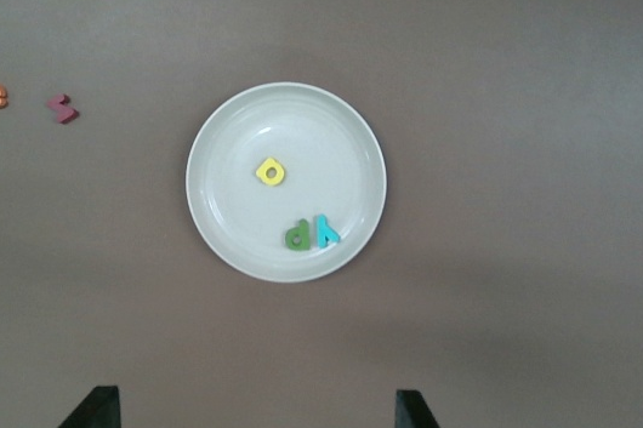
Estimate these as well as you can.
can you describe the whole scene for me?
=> a pale round plate sits on a plain brownish-grey surface, holding a yellow, a green and a blue letter-shaped piece. a dark red piece and part of an orange one lie off to the left. two dark gripper tips poke in at the bottom edge.
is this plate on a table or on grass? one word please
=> table
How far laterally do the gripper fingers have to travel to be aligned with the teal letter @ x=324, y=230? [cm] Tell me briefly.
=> 5 cm right, approximately.
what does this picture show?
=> a round pale plate with a few colourful toy letters on it, seen from above, with a couple more small pieces off to the left.
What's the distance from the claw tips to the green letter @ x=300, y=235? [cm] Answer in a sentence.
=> I'd put it at 33 cm.
